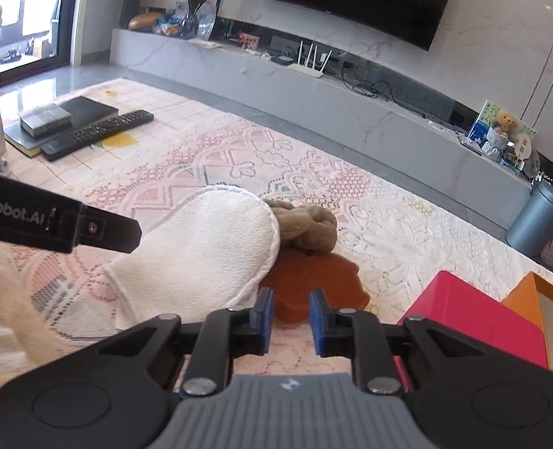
Work out how far the pink box at 473,311 is from the camera's viewpoint. (in centimeters)
Answer: That's 17.9 centimetres.
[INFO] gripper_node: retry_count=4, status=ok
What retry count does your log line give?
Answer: The log line gives a retry count of 4.
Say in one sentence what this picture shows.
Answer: A table with a patterned cloth holds a white cloth item, a brown flat item, a remote control and a pinkish-red box, with dark gripper parts in the foreground.
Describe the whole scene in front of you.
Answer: You are looking across a table covered with a patterned cloth, with a white padded cloth item and a brown item near the middle and black gripper parts in the foreground. A remote control lies on the left and a pinkish-red box is on the right. Behind the table, a long pale counter with assorted items runs along the wall beneath a dark screen.
what depth is the spot at pixel 551,182 at
(in centimeters)
Answer: Close to 134.2 centimetres.
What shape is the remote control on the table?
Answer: Long and thin, roughly rectangular
